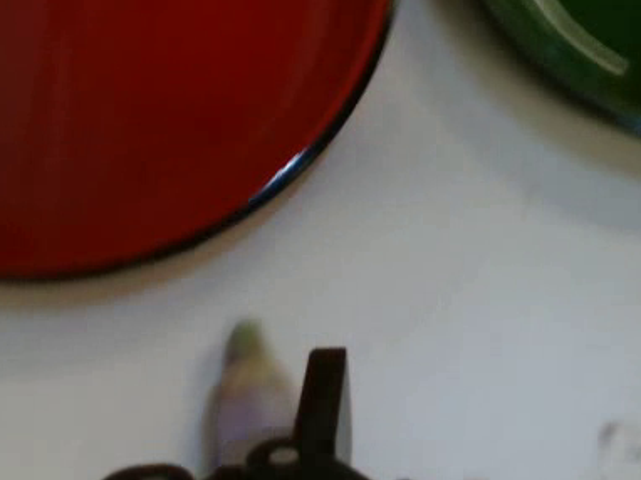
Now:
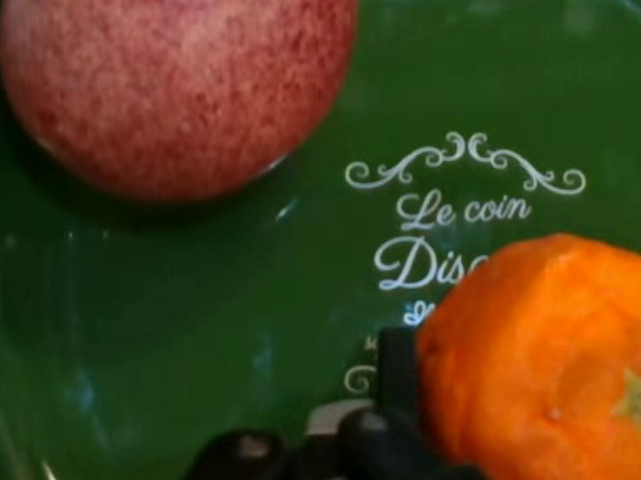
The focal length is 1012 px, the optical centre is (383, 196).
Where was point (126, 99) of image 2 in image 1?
out of view
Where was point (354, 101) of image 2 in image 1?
out of view
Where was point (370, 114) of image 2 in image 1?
out of view
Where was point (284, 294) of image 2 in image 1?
out of view
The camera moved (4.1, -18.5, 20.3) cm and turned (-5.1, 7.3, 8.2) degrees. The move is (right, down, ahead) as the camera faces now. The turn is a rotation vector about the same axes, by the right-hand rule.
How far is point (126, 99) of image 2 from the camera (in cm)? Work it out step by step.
Match in image 1: out of view, so can't triangulate
Estimated depth ≈ 17.2 cm
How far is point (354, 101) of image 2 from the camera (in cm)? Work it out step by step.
Match in image 1: out of view, so can't triangulate
Estimated depth ≈ 22.6 cm
